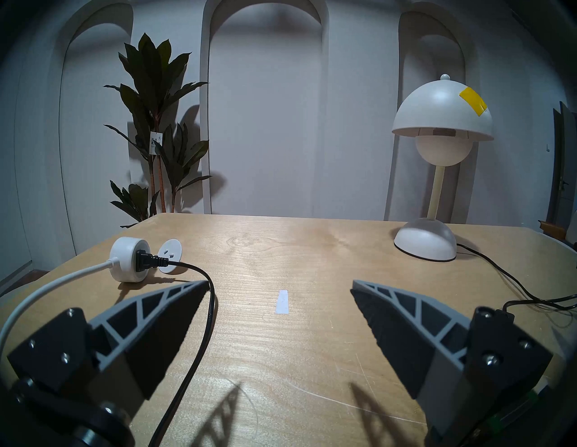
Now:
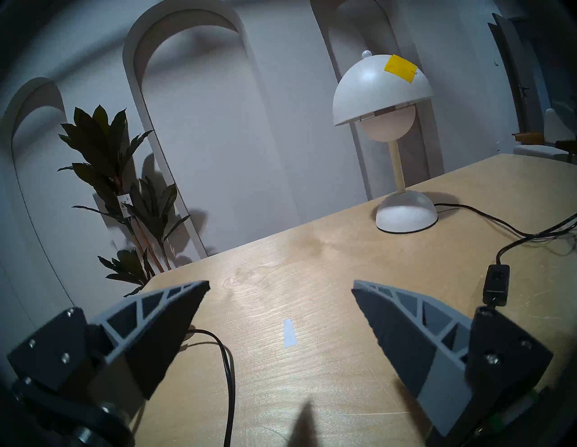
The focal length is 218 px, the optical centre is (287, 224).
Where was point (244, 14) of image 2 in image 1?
[332, 9]
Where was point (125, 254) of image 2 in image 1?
[136, 189]
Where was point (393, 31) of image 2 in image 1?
[464, 79]
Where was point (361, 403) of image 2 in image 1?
[341, 391]
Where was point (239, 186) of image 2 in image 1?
[266, 167]
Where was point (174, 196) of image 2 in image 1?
[203, 152]
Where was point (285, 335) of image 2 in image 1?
[277, 303]
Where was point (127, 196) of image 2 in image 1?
[160, 135]
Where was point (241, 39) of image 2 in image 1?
[321, 30]
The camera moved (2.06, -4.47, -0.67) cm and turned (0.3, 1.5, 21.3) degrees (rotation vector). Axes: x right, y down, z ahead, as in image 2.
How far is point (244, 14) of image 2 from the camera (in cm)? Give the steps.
In image 1: (332, 9)
Lens distortion: too large to triangulate
Depth by eye ≈ 132.4 cm
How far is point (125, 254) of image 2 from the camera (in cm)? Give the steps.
In image 1: (136, 189)
Lens distortion: too large to triangulate
Depth by eye ≈ 120.2 cm
